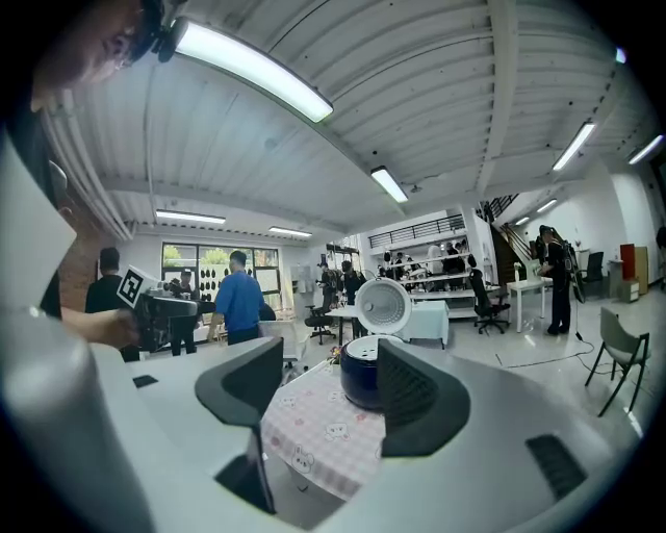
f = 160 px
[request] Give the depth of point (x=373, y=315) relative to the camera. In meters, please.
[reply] Roughly 0.7 m from the viewpoint.
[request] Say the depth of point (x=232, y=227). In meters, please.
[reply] 3.8 m.
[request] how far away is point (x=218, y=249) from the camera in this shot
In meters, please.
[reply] Roughly 4.0 m.
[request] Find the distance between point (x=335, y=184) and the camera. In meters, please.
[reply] Depth: 2.6 m.
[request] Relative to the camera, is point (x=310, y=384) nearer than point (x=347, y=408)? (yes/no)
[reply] No.
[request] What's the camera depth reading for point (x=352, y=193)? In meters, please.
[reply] Point (x=352, y=193) sits about 2.9 m away.
